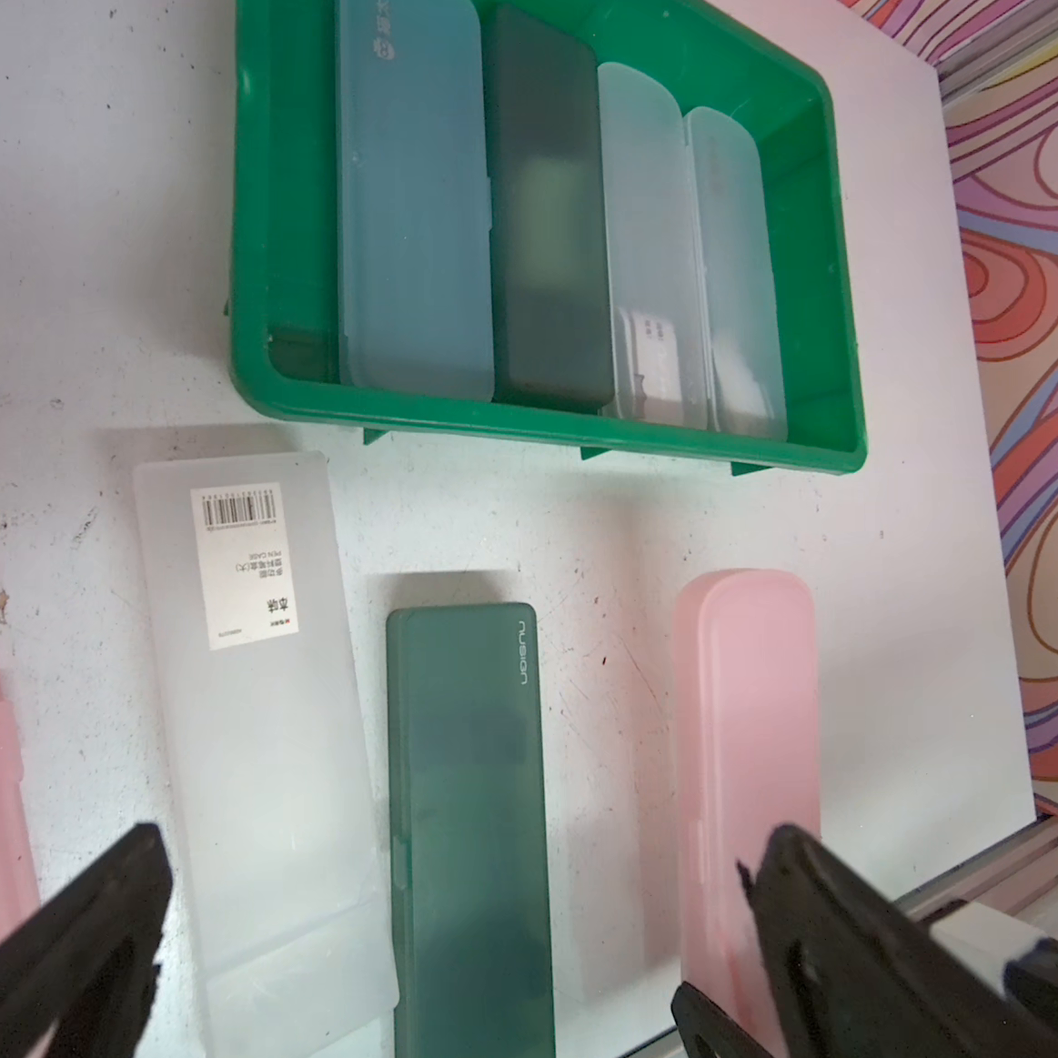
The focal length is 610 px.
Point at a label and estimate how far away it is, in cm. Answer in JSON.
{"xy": [248, 601], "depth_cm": 22.6}
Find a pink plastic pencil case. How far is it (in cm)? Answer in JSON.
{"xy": [745, 612], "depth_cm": 26.9}
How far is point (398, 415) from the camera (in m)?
0.225
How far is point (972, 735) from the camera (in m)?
0.521
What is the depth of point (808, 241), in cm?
39.9
